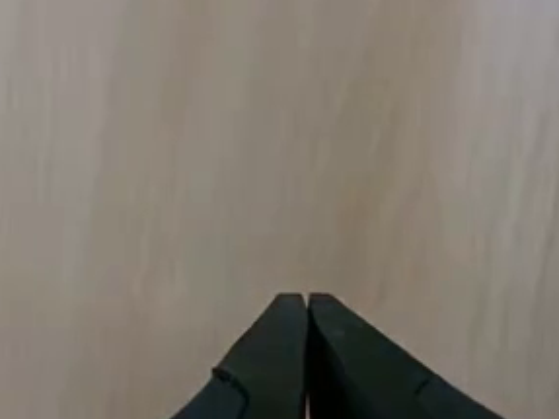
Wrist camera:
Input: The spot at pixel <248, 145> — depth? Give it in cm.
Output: 15.0
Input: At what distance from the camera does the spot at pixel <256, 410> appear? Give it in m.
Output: 0.064
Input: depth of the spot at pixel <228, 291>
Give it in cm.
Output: 15.1
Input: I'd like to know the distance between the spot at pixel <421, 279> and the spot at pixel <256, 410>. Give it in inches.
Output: 3.4
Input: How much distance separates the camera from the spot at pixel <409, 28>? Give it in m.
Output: 0.144
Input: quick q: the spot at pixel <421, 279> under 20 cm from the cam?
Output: Yes.
